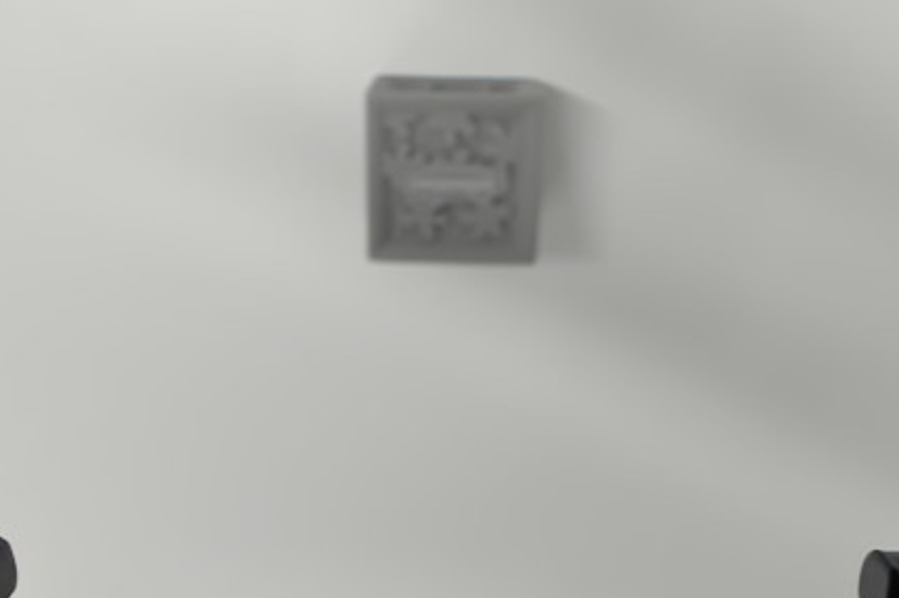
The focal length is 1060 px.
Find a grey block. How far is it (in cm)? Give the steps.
Pixel: (452, 143)
Opposite edges: (368, 166), (537, 171)
Size in pixels = sqrt((537 - 368)^2 + (171 - 166)^2) = 169 px
Actual size: about 5.3 cm
Depth = focal length * actual size / size in pixels = 1060 * 5.3 / 169 = 33.2 cm
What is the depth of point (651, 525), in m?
0.424
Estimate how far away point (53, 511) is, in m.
0.426
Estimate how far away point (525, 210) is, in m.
0.337
